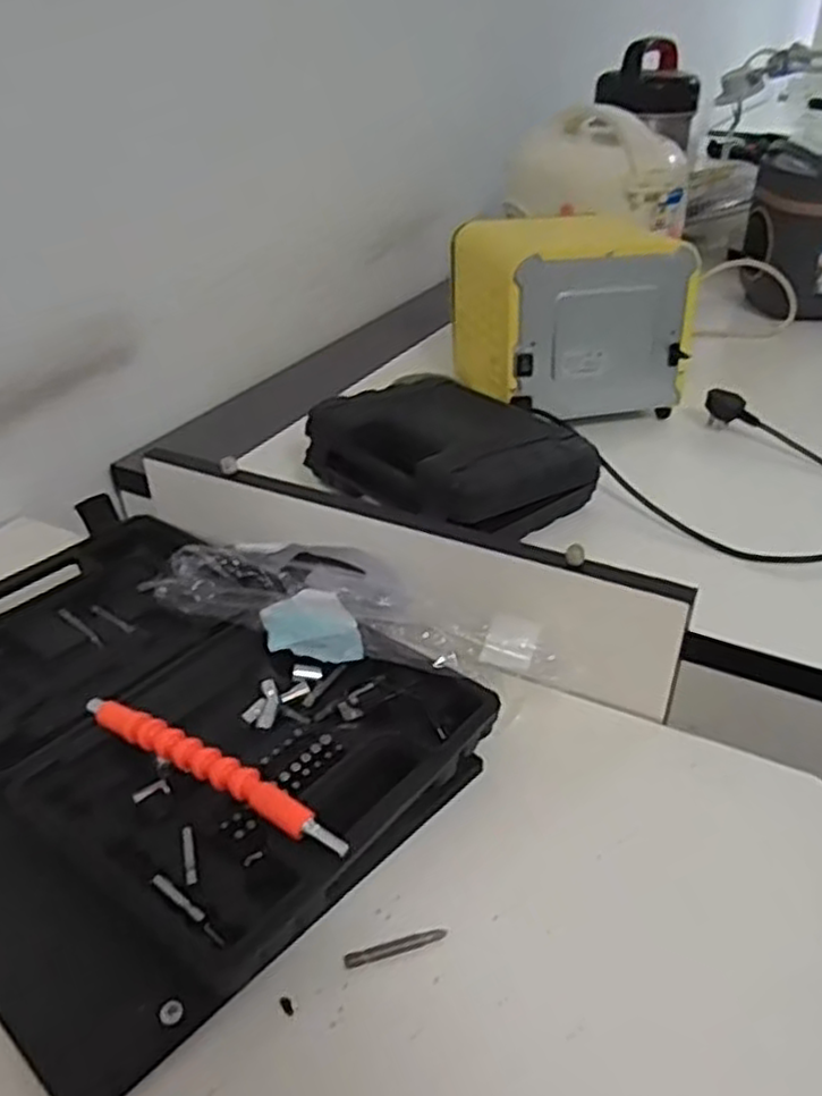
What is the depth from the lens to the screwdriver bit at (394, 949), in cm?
37.6
